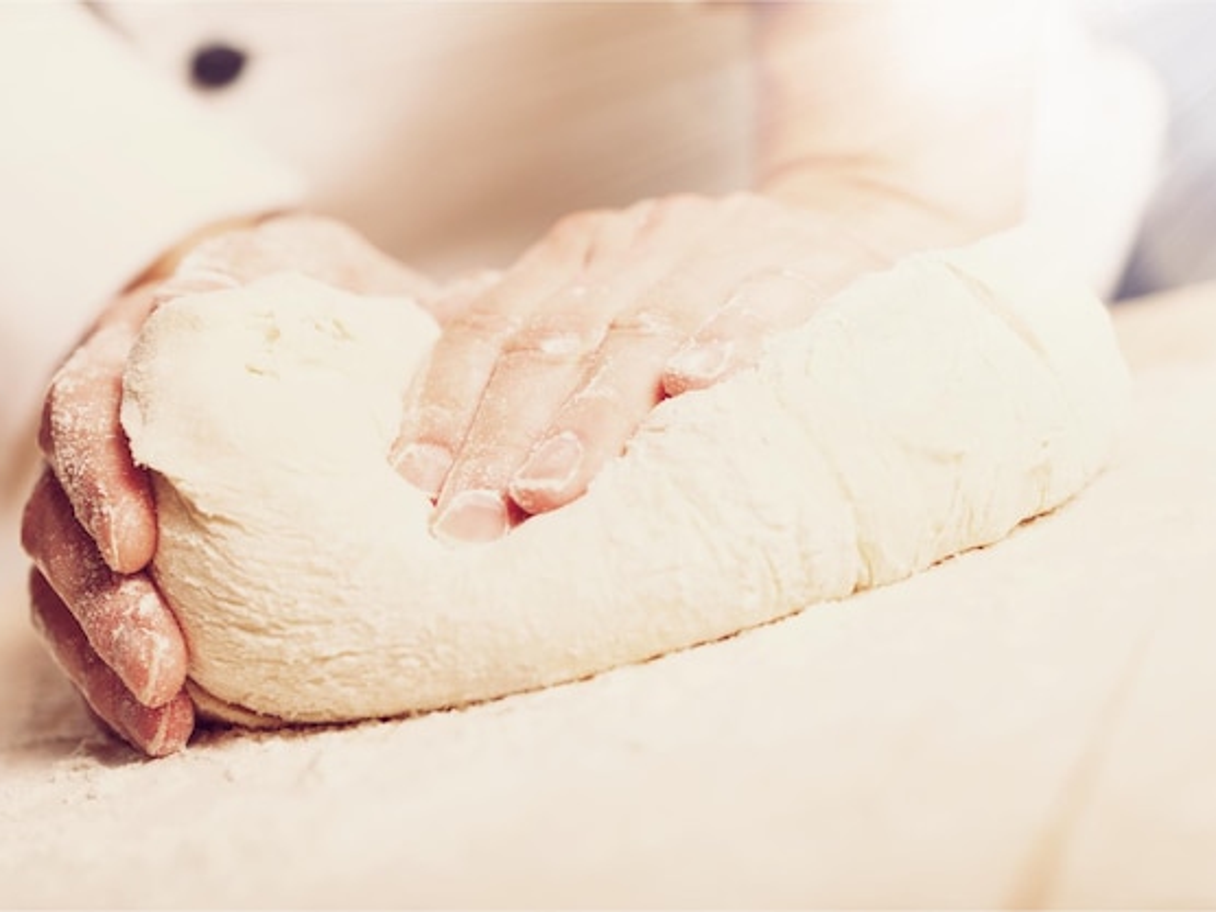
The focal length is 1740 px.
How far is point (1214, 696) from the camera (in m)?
0.430
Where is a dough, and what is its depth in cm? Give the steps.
Location: (657, 521)
Edges: (158, 556), (1120, 407)
Apparent size = √((1120 - 158)² + (556 - 407)²) = 973 px
Actual size ≈ 29.0 cm
Distance from the camera = focal length · actual size / apparent size = 1740 · 29.0 / 973 = 51.9 cm
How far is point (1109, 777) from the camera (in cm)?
42.0
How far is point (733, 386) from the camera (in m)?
0.528
